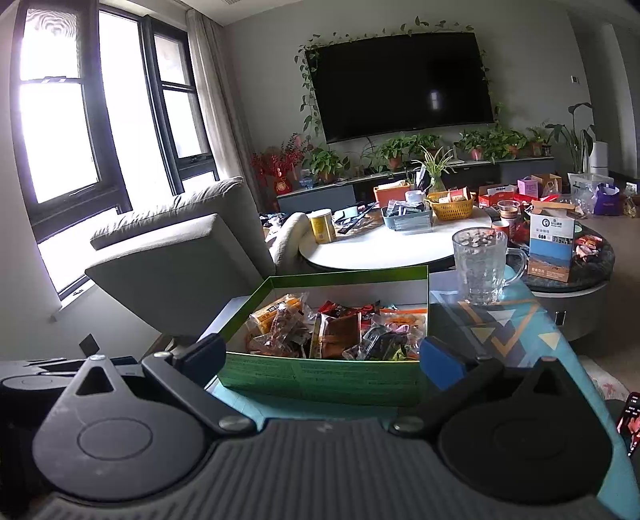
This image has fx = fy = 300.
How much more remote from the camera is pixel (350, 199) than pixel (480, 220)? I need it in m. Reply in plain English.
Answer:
My estimate is 1.53 meters.
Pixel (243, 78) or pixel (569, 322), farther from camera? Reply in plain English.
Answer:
Pixel (243, 78), by depth.
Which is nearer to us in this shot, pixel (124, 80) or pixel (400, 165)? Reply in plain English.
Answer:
Pixel (124, 80), I think.
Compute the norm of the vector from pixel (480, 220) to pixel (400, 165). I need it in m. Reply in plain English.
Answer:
Straight line: 1.58 meters.
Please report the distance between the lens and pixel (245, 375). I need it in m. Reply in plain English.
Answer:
0.35 meters or so.
